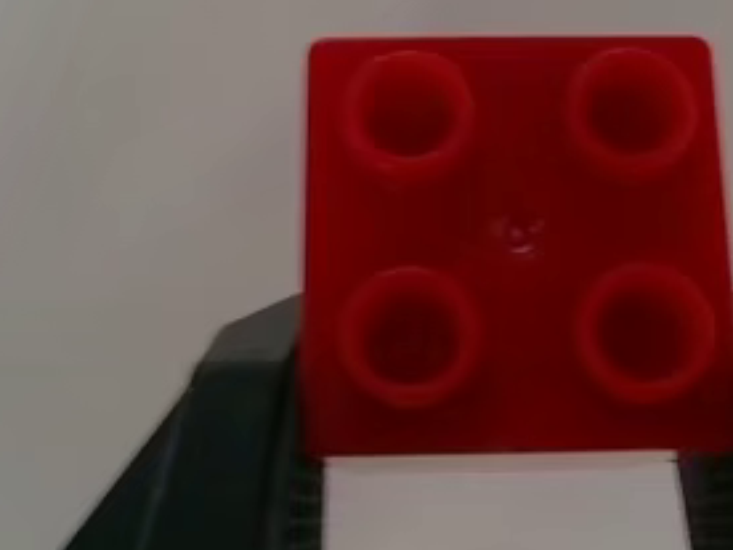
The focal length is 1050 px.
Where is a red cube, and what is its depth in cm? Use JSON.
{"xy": [521, 245], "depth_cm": 7.7}
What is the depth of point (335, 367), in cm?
7.5
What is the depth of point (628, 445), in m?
0.07
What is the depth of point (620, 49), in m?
0.08
